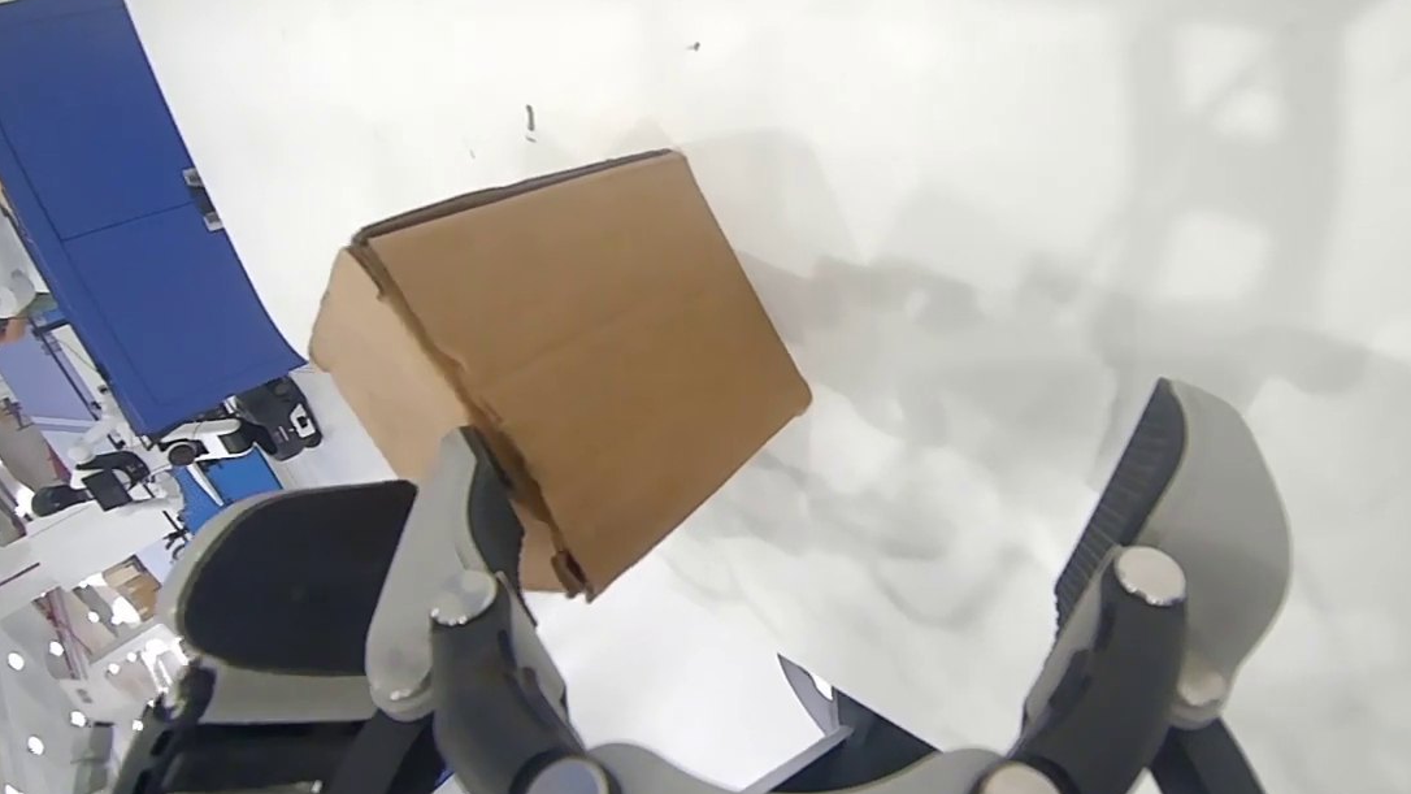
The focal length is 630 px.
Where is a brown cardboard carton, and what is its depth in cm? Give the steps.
Location: (585, 317)
Edges: (454, 199), (688, 515)
Size in the image = √((688 - 454)² + (515 - 199)²) = 393 px
Real size ≈ 8.2 cm
Depth = focal length · real size / size in the image = 630 · 8.2 / 393 = 13.1 cm
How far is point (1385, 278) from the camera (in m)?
0.091
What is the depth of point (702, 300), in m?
0.154
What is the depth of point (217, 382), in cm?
100.8
